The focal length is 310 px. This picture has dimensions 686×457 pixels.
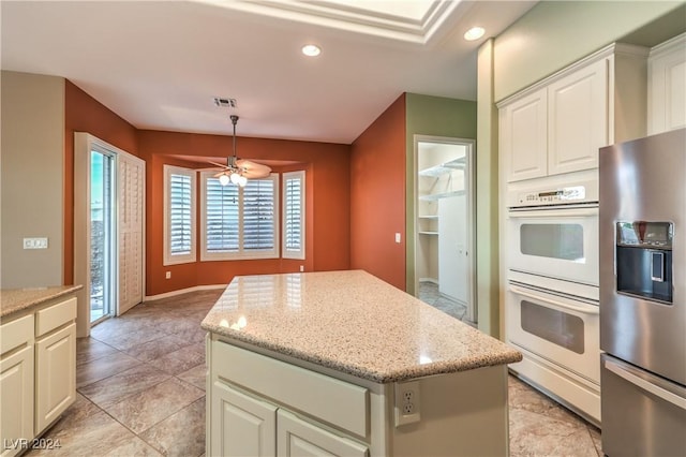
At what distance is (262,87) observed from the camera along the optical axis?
3340mm

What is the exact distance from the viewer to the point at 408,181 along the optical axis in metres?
3.41

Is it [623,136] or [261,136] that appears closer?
[623,136]

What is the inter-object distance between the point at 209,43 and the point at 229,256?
396 centimetres

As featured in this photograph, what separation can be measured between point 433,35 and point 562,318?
89.1 inches

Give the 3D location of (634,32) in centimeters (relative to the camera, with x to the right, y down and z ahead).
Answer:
(152, -102, 162)

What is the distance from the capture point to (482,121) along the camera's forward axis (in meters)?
2.63

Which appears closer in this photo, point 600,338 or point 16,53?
point 600,338

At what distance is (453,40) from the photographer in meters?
2.51

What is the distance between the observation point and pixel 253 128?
4793 millimetres

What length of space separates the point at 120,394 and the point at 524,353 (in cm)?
302

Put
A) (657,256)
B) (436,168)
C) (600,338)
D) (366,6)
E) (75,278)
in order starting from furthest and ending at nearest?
(436,168), (75,278), (366,6), (600,338), (657,256)

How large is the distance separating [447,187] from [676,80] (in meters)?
4.06

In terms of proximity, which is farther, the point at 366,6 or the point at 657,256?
the point at 366,6

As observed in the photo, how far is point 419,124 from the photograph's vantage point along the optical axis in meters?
3.48

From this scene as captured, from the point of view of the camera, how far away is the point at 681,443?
1.32 m

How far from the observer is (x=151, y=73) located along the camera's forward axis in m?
3.03

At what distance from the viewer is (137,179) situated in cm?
460

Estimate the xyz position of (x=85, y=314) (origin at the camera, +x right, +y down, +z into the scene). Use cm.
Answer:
(-285, 95, 342)

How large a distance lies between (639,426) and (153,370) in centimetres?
329

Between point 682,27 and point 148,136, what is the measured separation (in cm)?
582

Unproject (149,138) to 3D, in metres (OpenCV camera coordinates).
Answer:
(-3.04, -1.41, 4.87)

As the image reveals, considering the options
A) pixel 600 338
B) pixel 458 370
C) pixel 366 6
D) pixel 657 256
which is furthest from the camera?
pixel 366 6
